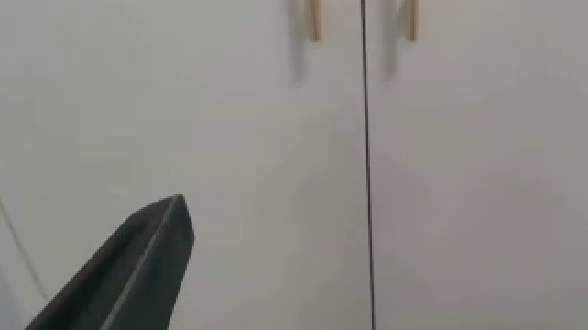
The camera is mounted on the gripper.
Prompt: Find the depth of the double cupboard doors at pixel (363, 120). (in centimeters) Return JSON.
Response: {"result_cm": 58}

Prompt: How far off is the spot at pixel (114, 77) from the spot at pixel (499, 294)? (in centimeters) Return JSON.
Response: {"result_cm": 48}

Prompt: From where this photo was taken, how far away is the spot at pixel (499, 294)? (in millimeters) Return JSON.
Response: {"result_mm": 675}

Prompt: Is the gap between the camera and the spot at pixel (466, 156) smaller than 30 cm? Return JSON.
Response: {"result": false}

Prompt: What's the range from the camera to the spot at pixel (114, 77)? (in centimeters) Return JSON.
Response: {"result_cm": 59}

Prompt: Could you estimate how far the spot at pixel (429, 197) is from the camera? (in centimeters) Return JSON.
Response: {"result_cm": 61}

